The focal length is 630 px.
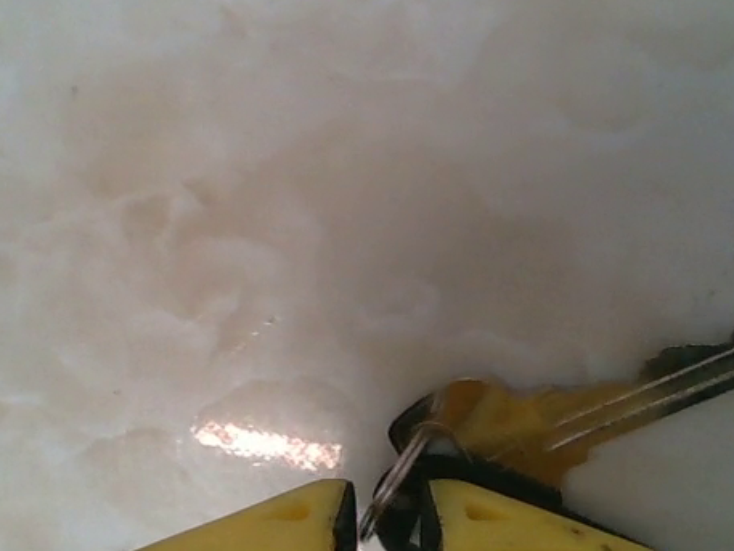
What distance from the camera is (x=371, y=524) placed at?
0.099 metres

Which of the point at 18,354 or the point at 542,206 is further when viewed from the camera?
the point at 18,354

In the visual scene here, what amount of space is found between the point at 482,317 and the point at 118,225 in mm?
61

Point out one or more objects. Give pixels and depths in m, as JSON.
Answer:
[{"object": "key", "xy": [580, 410], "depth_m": 0.086}]

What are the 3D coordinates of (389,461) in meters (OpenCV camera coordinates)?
(0.004, 0.029, 0.097)

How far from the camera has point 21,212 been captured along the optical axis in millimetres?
111

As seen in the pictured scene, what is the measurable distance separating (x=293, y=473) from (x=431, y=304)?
0.123ft

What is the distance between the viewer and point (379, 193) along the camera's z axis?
0.292 ft

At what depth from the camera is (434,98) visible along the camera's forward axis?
0.084 metres

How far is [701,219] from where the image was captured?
0.076m

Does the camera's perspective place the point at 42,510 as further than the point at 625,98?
Yes

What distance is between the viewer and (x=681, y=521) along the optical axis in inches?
3.32

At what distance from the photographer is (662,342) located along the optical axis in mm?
81

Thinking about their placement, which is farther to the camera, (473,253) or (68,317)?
(68,317)

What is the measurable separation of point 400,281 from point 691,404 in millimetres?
42

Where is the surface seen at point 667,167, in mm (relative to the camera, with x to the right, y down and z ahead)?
(37, -13, 76)

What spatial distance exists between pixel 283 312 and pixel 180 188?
0.083 feet

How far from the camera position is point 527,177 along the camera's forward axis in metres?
0.082
